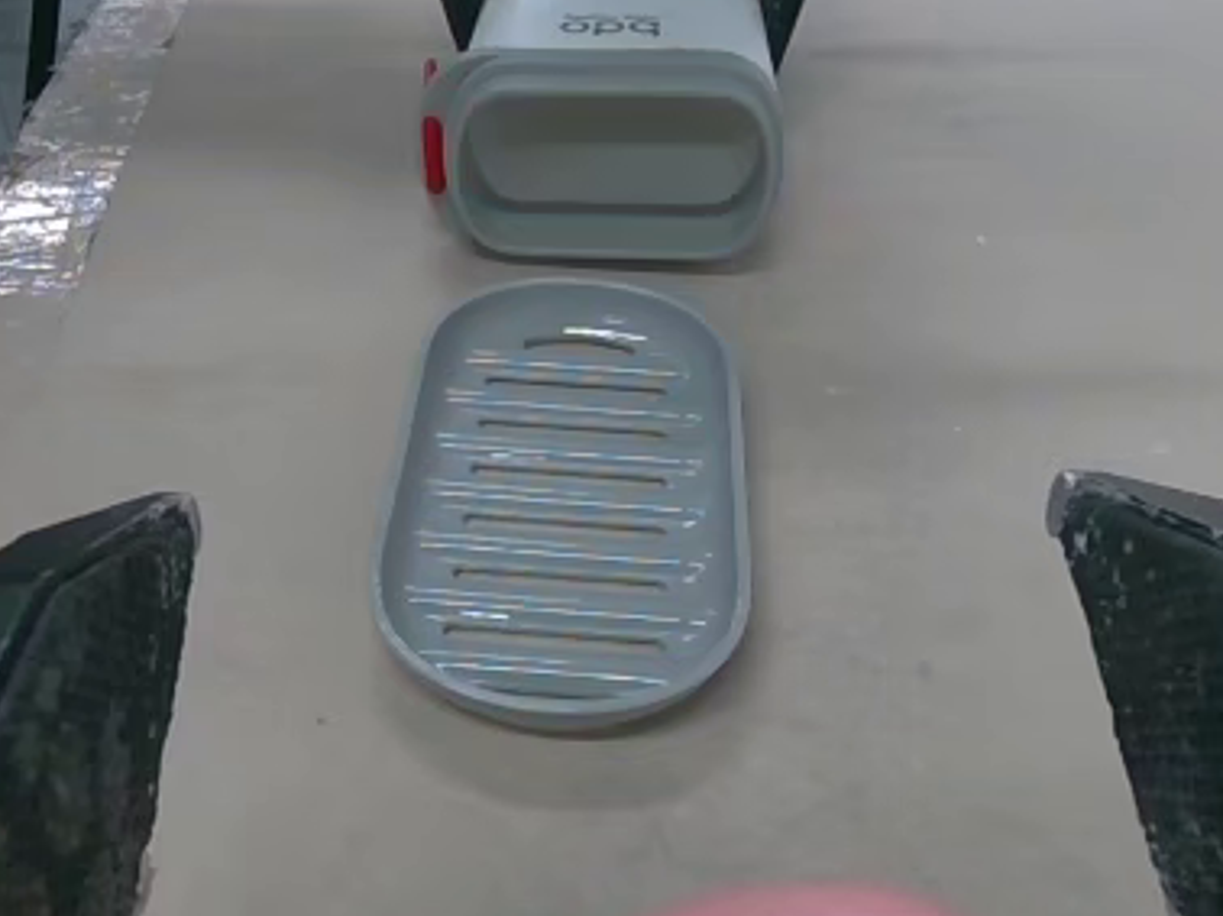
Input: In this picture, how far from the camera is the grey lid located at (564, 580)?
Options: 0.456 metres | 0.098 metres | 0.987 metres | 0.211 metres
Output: 0.211 metres
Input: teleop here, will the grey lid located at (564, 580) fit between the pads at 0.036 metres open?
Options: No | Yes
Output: No
